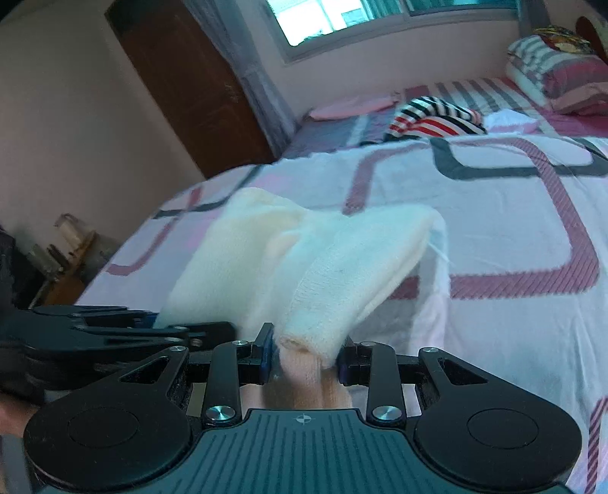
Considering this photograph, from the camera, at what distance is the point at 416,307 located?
0.589 ft

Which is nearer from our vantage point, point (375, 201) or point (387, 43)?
point (375, 201)

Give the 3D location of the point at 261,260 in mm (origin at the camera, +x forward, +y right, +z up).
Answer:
(180, -27, 1)

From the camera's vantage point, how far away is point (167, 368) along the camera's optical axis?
0.07 m

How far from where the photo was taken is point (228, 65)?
1.53m

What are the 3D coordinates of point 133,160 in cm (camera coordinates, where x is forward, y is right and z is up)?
(190.2, -139.6, 83.2)

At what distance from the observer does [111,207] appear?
5.761 feet

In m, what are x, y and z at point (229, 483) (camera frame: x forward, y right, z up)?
(0.036, -0.013, -0.038)

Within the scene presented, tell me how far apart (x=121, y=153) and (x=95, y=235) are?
74.2 cm

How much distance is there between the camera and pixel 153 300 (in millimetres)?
307

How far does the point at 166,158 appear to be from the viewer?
2173 millimetres

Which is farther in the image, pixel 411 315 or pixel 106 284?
pixel 106 284

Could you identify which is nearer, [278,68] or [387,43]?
[387,43]

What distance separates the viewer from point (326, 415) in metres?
0.06

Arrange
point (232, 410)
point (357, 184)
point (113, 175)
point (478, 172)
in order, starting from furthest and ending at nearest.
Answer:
point (113, 175) > point (357, 184) > point (478, 172) > point (232, 410)

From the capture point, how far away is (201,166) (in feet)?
7.70

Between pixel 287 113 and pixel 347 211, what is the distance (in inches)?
68.62

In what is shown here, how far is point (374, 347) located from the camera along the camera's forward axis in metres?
0.09

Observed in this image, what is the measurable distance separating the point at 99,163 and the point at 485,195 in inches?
92.48

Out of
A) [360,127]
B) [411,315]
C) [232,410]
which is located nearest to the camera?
[232,410]

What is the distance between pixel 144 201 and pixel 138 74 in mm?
1182

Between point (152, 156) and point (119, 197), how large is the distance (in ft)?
1.61

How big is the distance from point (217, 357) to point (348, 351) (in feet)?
0.15
